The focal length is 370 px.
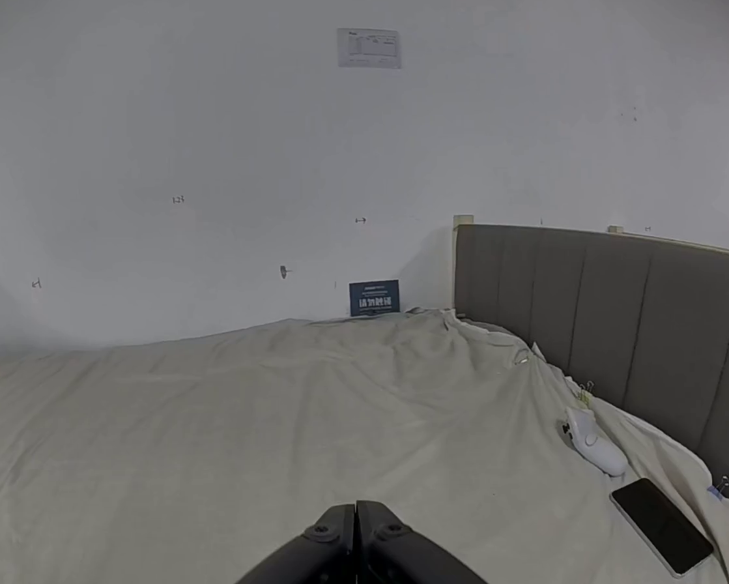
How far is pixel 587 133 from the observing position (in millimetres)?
1362

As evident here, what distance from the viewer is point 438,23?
1.17 meters

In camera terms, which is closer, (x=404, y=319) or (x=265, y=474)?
(x=265, y=474)

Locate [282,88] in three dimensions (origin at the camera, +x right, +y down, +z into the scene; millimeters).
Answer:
(-272, -696, 1134)

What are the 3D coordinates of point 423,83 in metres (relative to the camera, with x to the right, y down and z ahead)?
(0.210, -0.762, 1.212)

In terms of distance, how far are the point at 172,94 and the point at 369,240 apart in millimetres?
869

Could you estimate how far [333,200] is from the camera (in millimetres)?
1235

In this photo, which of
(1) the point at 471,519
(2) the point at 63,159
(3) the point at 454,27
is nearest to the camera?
(1) the point at 471,519

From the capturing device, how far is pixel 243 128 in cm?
113.4

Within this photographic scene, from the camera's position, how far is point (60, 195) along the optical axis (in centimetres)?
102.9

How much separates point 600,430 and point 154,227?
133.7 cm

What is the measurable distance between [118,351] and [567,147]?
6.086ft

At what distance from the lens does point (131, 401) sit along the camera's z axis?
0.67 meters

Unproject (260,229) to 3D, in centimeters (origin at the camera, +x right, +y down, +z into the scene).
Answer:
(-34.5, -21.6, 120.3)

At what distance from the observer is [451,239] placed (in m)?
1.29

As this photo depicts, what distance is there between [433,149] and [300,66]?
21.56 inches

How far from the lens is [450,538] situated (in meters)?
0.33

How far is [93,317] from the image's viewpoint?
1123 mm

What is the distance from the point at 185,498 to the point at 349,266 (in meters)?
0.97

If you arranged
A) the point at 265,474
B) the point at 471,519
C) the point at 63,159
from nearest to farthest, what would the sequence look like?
the point at 471,519 → the point at 265,474 → the point at 63,159

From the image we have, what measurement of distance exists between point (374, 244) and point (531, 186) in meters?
0.68

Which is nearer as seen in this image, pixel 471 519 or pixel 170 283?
pixel 471 519

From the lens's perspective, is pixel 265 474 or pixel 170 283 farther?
pixel 170 283
